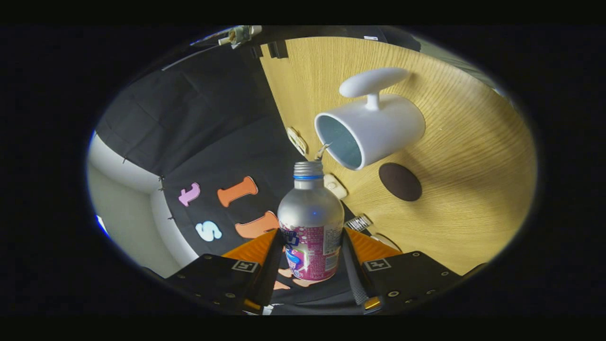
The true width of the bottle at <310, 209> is 5.5 centimetres.
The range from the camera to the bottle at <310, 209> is 11.5 centimetres.
